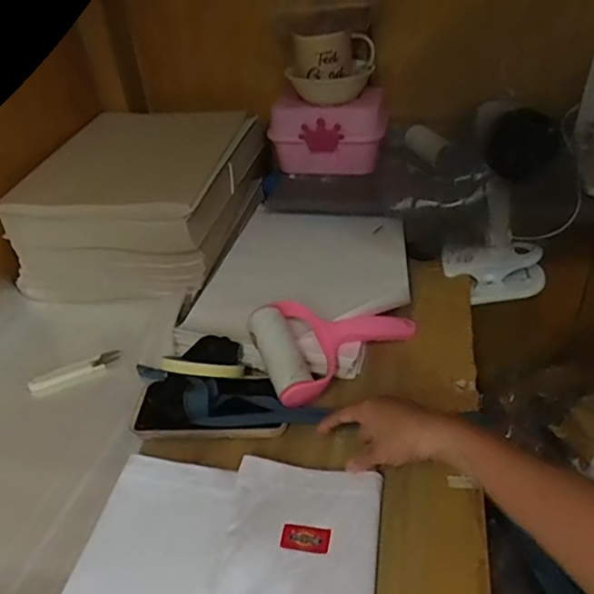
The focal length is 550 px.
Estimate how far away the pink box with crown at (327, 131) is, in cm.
87.0
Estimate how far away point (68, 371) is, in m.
0.641
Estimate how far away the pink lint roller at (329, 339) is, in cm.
60.5
